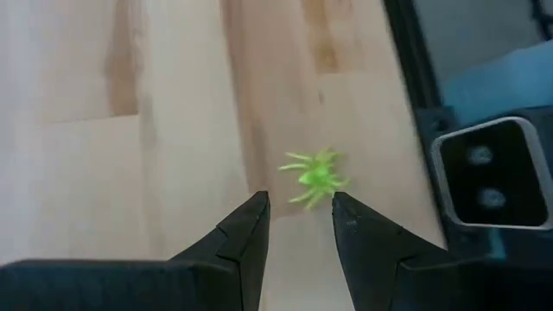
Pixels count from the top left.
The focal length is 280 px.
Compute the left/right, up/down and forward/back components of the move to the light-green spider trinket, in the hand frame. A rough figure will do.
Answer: right by 0 inches, up by 0 inches, forward by 1 inch
